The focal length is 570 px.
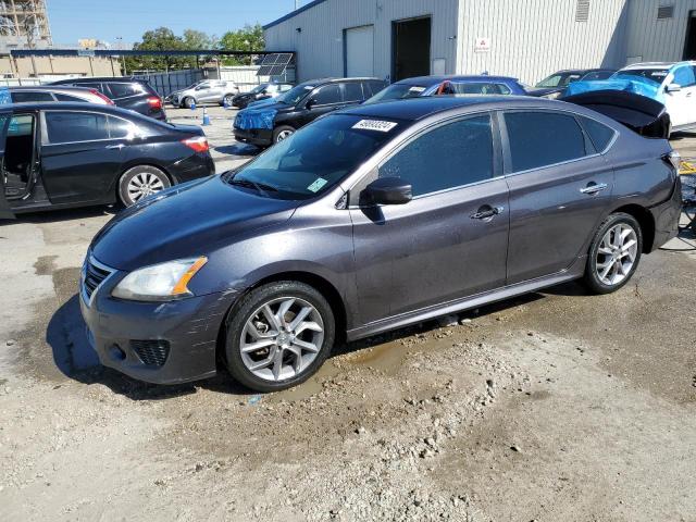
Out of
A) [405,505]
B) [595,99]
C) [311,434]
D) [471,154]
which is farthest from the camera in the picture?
[595,99]

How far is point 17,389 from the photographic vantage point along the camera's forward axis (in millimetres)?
3496

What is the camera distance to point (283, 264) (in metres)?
3.20

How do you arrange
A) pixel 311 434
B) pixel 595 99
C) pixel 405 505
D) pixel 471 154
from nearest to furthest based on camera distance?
pixel 405 505 < pixel 311 434 < pixel 471 154 < pixel 595 99

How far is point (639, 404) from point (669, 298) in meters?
1.85

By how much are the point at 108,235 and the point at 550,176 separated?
308 cm

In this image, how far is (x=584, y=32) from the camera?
24.3m

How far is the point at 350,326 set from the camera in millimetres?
3543

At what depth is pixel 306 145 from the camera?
4.21 meters

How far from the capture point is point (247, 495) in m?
2.60

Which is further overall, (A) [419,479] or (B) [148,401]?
(B) [148,401]

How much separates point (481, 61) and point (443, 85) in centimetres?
1240

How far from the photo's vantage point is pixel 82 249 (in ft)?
20.6

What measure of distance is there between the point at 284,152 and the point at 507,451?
2.63 m

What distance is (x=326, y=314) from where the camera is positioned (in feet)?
11.3

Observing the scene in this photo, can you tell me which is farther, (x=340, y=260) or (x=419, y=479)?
(x=340, y=260)

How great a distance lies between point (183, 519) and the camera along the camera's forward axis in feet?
8.10

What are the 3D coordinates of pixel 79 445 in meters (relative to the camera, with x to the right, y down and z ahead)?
(-1.40, 0.96, 2.96)

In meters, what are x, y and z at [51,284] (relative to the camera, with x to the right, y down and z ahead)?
(-2.73, 0.22, 5.25)

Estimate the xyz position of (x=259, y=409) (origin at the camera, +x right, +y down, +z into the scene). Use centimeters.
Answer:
(-51, 85, 326)

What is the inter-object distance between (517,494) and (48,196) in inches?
259

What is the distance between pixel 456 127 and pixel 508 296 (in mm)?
1258

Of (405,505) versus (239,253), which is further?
(239,253)
